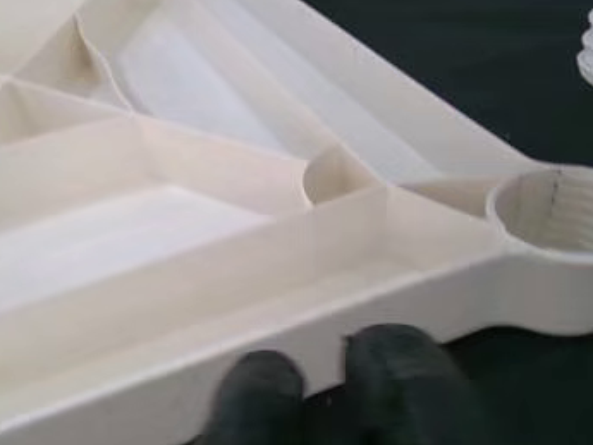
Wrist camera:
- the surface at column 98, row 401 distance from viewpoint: 14.3 cm
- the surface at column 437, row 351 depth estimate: 8.2 cm
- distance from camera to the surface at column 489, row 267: 16.9 cm
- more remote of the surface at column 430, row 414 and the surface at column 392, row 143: The surface at column 392, row 143
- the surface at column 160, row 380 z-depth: 14.6 cm
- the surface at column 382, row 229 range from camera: 19.6 cm
